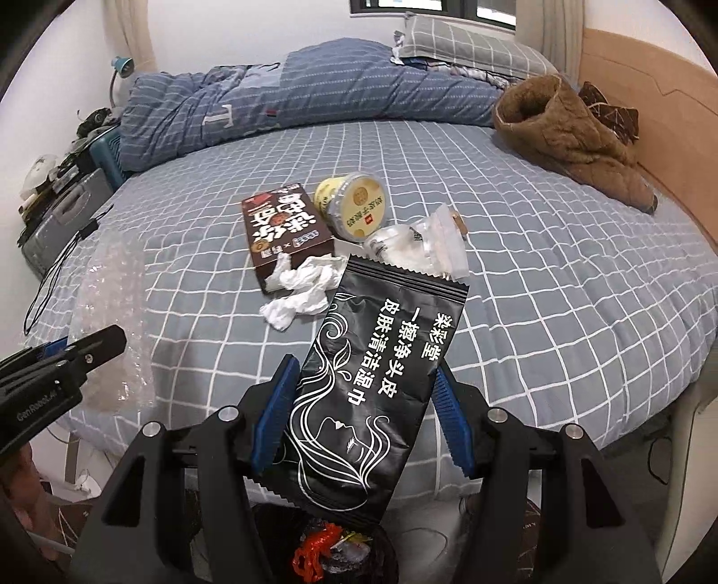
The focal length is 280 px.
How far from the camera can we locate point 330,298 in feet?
0.918

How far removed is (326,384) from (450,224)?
9.42 inches

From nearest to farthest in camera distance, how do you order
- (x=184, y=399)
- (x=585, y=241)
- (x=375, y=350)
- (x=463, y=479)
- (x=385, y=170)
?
(x=375, y=350) < (x=463, y=479) < (x=184, y=399) < (x=585, y=241) < (x=385, y=170)

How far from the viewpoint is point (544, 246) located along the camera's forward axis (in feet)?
1.066

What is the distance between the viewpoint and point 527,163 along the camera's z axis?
535mm

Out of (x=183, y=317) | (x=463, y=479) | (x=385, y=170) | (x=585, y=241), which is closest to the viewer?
(x=463, y=479)

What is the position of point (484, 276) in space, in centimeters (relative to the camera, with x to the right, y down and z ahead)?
(13.6, -1.9, 29.5)

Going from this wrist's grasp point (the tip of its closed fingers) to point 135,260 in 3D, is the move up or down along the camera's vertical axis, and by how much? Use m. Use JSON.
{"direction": "up", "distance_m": 0.062}

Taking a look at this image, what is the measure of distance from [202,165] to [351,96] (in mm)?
504

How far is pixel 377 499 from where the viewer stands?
0.085 m

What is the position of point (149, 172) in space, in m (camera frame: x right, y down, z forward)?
(-0.816, -0.452, 0.729)

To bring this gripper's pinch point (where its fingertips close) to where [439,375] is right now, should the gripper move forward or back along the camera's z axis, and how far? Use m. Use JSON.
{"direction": "back", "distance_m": 0.026}

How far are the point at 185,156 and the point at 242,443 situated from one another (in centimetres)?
109.8

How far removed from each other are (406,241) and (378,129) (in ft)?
2.001

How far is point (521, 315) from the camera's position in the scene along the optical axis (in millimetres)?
256

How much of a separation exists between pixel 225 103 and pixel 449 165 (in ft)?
2.525

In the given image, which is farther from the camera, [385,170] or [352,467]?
[385,170]

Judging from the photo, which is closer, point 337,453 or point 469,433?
point 469,433

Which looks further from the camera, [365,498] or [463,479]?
[463,479]

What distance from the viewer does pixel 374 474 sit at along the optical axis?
3.56 inches

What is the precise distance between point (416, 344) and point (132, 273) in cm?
20.4

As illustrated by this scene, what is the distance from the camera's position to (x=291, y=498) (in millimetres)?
84

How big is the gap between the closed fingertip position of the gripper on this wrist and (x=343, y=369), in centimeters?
1.8

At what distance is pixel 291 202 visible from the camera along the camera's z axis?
0.332m

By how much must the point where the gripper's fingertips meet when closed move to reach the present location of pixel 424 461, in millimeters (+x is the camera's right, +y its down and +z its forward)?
(44, 93, 52)

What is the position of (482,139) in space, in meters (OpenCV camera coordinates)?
(0.337, -0.443, 0.658)

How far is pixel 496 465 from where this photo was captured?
0.172 ft
